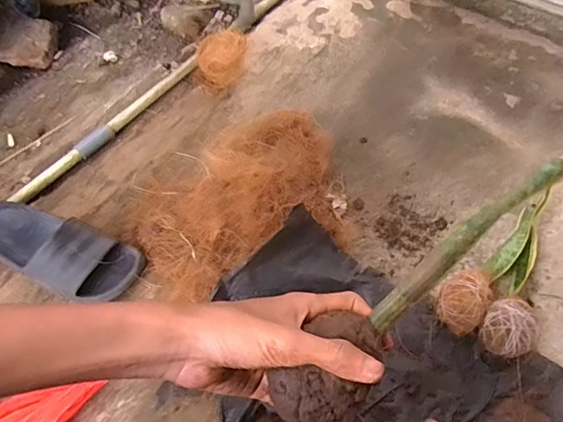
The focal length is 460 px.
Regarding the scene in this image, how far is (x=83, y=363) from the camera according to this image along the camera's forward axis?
10.28 inches

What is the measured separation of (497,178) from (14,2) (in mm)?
978

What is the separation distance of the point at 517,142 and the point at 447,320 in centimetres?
43.9

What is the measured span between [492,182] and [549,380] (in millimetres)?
344

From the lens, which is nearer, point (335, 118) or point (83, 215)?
point (83, 215)

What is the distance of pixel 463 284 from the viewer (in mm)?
641

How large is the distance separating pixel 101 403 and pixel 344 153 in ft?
1.799

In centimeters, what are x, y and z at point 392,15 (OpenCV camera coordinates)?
(26.4, -46.5, 109.4)

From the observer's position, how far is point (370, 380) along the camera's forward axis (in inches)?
9.73

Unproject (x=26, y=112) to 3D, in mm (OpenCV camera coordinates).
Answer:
(-506, -196, 938)

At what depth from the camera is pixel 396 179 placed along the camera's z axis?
2.710ft

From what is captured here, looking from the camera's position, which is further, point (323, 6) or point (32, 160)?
point (323, 6)

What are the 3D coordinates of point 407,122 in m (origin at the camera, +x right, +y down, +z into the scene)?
(0.247, -0.174, 0.901)

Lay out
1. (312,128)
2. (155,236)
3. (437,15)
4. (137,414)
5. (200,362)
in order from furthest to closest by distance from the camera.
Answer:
(437,15) → (312,128) → (155,236) → (137,414) → (200,362)

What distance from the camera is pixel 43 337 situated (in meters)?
0.256

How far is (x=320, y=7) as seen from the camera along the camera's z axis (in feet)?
3.640

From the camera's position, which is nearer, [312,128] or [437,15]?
[312,128]

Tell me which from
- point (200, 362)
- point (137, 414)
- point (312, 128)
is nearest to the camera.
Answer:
point (200, 362)

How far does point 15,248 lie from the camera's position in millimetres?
746

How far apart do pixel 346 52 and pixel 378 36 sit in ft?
0.308

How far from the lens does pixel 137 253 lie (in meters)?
0.711

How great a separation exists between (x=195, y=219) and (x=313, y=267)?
0.657 ft

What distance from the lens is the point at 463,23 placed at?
1070mm
